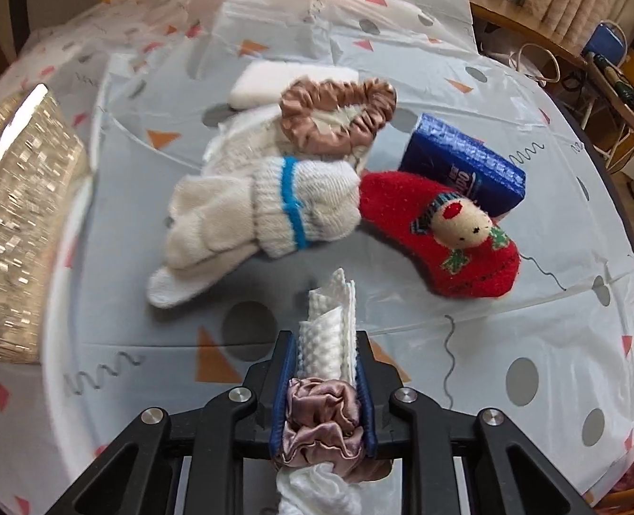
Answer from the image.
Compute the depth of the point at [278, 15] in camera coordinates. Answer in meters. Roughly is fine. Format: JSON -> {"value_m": 0.24}
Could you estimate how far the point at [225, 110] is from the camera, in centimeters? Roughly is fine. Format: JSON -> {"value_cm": 21}
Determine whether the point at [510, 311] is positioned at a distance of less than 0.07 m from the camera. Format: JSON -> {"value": false}
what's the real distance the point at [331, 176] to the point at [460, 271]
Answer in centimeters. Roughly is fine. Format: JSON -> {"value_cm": 8}
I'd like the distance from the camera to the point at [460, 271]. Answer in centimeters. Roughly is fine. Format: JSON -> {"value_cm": 13}
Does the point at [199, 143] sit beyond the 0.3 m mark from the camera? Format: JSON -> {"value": false}
